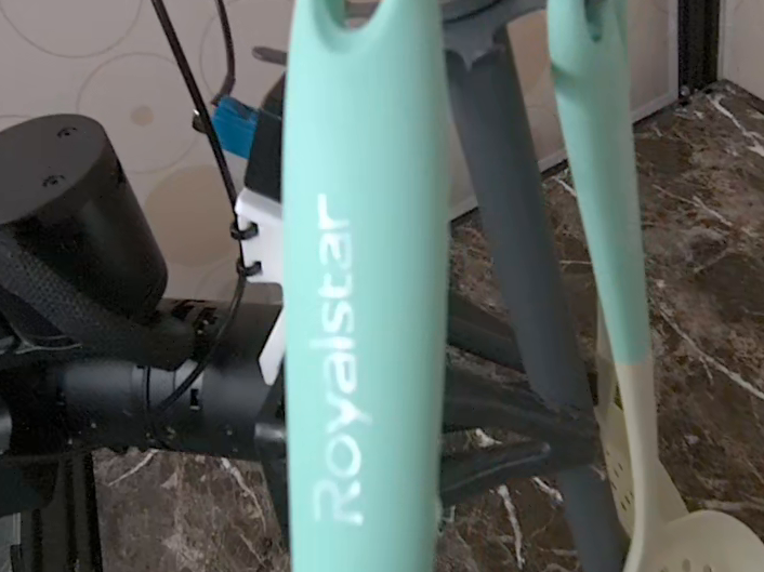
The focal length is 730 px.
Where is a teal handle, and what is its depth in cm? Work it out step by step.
Pixel: (364, 115)
Endpoints: (286, 389), (442, 389)
Span in the image = 442 − 286 = 156 px
True span ≈ 1.7 cm
Depth = focal length × true span / span in the image = 730 × 1.7 / 156 = 8.0 cm
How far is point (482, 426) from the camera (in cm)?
23.3
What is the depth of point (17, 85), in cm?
57.2
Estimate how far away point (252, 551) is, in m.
0.546
